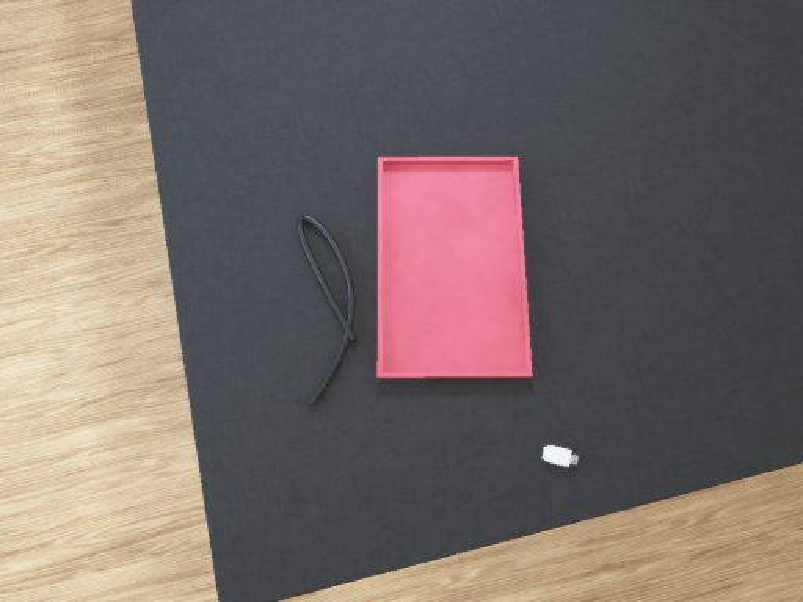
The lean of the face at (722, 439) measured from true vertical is 90°.
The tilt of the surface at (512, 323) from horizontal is 0°.
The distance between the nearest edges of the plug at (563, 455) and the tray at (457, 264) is 6.2 centimeters.
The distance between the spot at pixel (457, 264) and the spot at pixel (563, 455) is 19.7 centimeters.
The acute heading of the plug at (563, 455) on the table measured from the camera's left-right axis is 13°.
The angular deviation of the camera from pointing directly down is 15°.
